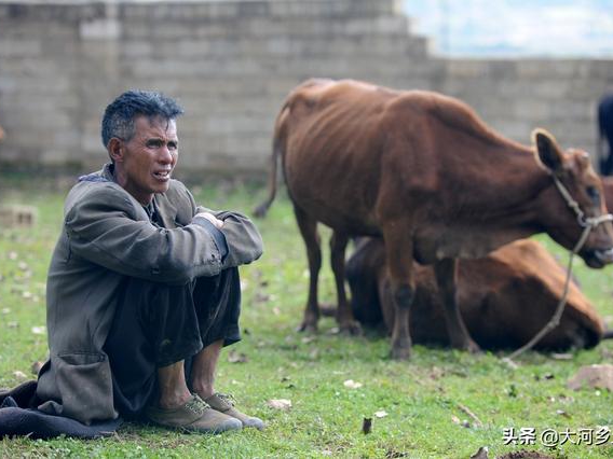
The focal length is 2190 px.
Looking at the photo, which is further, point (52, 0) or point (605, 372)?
point (52, 0)

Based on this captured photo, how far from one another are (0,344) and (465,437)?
456 cm

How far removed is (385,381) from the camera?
13.5 meters

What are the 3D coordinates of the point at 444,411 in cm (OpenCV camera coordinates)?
(77, 102, 1230)

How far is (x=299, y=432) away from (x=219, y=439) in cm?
78

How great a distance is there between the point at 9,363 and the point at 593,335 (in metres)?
4.87

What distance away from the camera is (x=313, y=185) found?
1733 centimetres

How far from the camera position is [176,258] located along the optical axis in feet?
31.2

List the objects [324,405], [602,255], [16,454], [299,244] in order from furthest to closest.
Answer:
[299,244] → [602,255] → [324,405] → [16,454]

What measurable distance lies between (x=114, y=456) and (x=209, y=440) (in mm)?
773

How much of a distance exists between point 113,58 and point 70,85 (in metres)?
0.98

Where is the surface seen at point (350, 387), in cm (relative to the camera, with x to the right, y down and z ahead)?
(26, 94, 1309)

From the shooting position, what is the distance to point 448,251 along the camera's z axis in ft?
51.8

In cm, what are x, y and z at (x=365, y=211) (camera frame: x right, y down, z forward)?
(44, -13, 1636)

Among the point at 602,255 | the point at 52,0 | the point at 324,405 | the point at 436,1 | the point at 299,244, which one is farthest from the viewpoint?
the point at 436,1

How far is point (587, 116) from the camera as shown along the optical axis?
1306 inches

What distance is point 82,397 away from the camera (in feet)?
32.2

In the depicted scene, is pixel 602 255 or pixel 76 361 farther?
pixel 602 255

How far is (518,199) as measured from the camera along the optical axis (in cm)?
1589

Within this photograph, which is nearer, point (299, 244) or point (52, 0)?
point (299, 244)

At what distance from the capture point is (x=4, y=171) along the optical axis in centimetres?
3426

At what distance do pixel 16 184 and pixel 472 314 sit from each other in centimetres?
1702

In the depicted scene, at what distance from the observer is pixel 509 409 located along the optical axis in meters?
12.7
